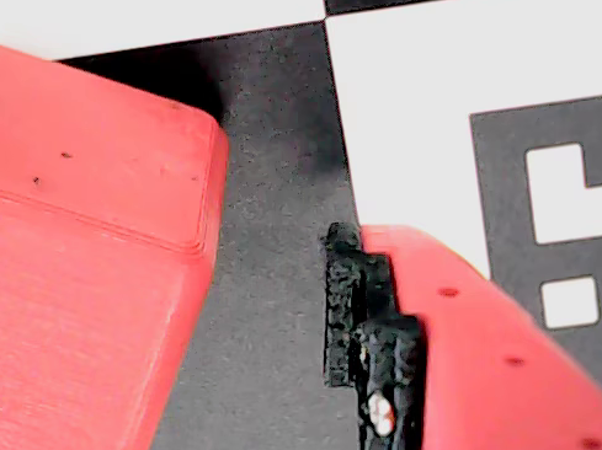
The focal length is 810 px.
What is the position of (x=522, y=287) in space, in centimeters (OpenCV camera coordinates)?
(2.7, 0.8, 9.8)

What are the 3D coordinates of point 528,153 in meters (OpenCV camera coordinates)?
(0.026, -0.008, 0.092)

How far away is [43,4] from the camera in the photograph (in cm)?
8.8

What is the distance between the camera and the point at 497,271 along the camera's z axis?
3.84 inches

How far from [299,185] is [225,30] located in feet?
0.065

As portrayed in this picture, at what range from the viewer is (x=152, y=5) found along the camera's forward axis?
0.088 m

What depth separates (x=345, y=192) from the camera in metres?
0.096

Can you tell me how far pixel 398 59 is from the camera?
9.0 cm

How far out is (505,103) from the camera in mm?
91

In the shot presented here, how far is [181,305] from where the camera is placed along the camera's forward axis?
0.233ft

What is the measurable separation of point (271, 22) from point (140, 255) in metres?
0.033

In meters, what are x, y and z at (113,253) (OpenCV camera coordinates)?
(-0.016, 0.002, 0.069)

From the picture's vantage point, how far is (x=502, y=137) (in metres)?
0.092

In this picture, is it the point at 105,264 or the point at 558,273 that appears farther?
the point at 558,273

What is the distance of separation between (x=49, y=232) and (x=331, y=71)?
0.038m

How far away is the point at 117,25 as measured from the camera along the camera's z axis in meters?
0.089

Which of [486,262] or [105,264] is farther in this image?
[486,262]
